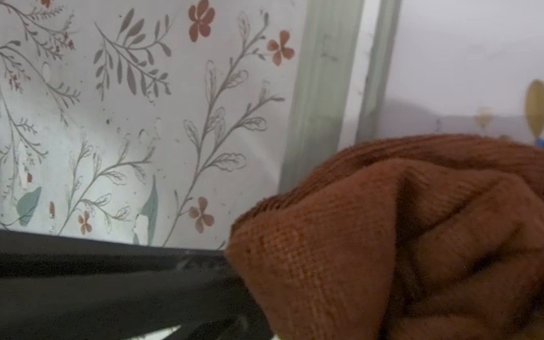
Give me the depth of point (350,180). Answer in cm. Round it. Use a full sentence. Relative to the camera, point (350,180) sits at a depth of 8 centimetres.
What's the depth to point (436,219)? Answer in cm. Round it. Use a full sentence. Point (436,219) is at a depth of 8 centimetres.
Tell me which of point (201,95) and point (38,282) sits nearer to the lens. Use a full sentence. For point (201,95) versus point (38,282), closer to the camera is point (38,282).
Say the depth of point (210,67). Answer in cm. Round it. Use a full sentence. Along the camera's viewing axis, point (210,67) is 16 centimetres out.
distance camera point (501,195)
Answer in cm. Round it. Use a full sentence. The camera sees point (501,195) at a depth of 7 centimetres.
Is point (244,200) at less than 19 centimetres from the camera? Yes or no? Yes
